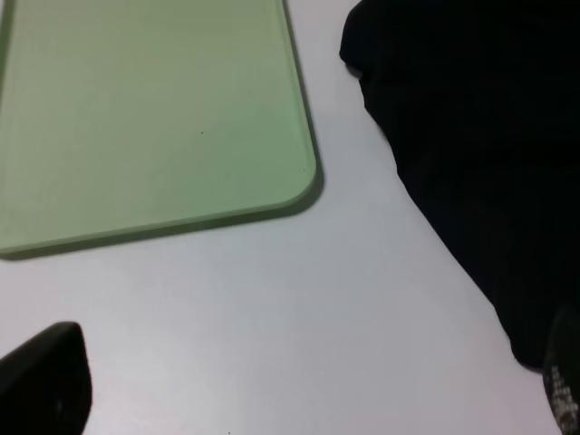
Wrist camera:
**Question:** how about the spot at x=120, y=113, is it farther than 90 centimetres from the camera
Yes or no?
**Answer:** No.

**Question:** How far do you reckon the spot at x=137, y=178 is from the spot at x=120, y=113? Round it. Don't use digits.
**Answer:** Seven centimetres.

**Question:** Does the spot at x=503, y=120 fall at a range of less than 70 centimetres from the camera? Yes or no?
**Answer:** Yes.

